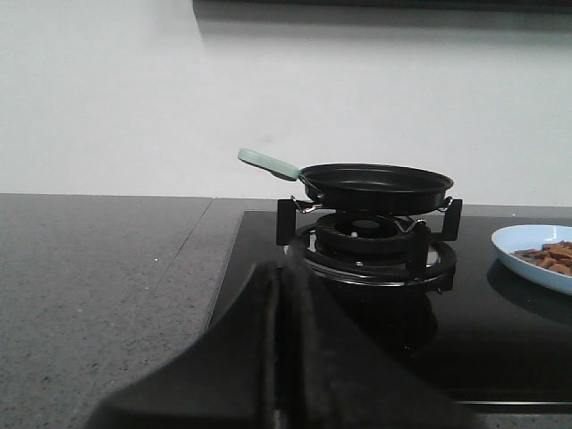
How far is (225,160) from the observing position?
2.420ft

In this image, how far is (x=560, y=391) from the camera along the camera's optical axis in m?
0.269

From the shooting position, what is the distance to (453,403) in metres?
0.058

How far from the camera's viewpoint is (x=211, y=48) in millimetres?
686

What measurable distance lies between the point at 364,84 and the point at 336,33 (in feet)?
0.296

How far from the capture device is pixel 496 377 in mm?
281

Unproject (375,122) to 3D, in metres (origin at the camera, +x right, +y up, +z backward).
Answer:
(0.147, 0.119, -0.725)

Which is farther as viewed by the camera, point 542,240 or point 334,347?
point 542,240

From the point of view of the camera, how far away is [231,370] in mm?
65

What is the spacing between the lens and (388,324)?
34.3cm

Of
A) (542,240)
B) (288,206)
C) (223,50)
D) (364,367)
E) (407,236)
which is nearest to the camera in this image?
(364,367)

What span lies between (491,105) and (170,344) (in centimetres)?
63.5

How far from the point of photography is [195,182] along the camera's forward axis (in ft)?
2.453

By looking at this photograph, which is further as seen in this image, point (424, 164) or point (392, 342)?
point (424, 164)

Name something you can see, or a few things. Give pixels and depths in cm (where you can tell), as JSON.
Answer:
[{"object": "pan", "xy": [375, 187]}, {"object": "mint-green handle", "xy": [269, 163], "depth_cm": 38.7}]

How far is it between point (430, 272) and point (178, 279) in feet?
0.798

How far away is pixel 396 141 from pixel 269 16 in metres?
0.285

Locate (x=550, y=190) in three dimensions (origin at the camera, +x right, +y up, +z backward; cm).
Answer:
(45.5, 0.7, -76.3)
